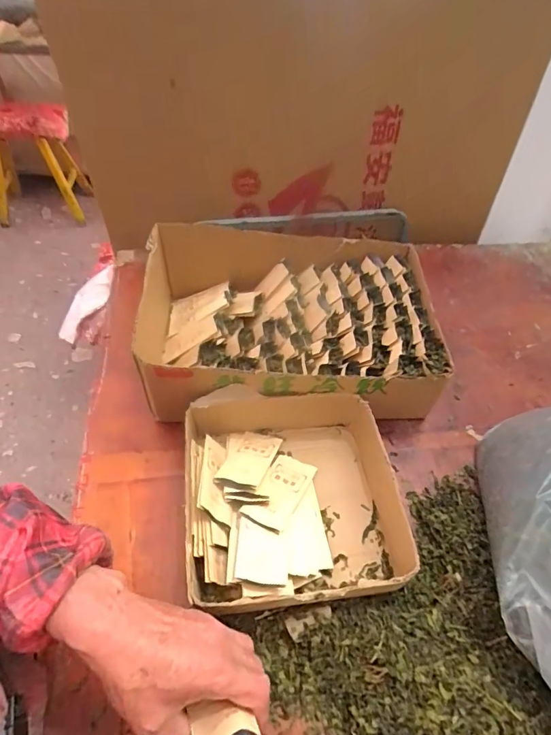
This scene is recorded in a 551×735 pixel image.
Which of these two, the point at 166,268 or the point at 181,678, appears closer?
the point at 181,678

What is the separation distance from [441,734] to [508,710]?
0.058 metres

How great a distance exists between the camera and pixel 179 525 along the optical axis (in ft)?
1.624

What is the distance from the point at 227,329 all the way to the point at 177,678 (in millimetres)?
413

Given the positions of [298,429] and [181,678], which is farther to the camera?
[298,429]

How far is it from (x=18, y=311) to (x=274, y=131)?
4.828 feet

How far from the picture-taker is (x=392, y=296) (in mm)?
592

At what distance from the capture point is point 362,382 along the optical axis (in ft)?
1.650

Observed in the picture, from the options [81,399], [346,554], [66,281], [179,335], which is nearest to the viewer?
[346,554]

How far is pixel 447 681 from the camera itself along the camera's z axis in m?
0.363

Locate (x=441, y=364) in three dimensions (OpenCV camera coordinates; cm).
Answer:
(20.2, -0.4, 50.8)

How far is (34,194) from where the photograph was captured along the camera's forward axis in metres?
2.107

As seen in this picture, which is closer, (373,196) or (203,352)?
(203,352)

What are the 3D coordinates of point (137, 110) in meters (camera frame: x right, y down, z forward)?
(-0.279, -0.517, 0.840)

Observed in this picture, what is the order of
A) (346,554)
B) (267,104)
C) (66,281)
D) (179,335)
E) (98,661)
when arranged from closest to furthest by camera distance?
(98,661), (346,554), (179,335), (267,104), (66,281)

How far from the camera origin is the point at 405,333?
553 millimetres

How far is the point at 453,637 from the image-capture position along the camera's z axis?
397 millimetres

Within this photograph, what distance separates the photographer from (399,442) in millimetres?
579

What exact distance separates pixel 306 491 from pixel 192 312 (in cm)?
32.5

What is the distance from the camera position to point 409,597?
1.440ft

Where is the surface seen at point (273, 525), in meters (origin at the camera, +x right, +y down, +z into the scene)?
(-0.003, 0.171, 0.451)

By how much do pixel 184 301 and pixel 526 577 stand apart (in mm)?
572

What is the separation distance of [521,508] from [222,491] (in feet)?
0.989
